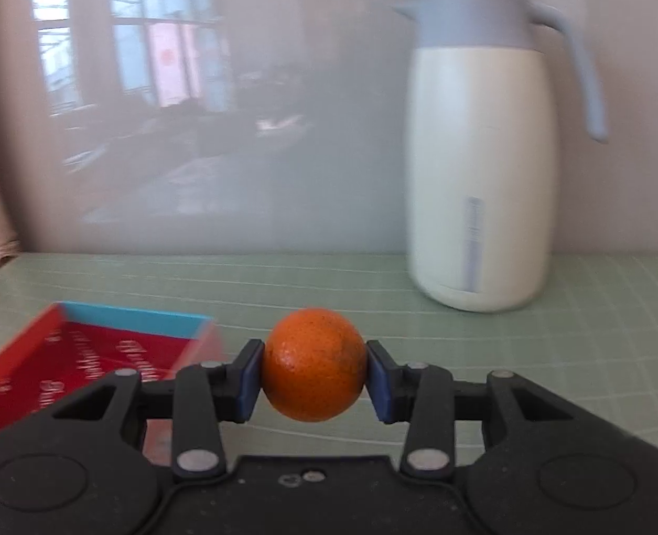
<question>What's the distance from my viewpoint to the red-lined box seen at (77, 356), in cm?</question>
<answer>29.6 cm</answer>
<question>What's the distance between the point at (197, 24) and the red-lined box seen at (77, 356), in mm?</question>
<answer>380 mm</answer>
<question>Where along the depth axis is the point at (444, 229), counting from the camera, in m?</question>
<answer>0.291 m</answer>
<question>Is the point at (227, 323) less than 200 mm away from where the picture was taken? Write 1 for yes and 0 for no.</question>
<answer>0</answer>
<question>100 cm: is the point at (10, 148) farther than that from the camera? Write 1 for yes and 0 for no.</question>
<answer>0</answer>
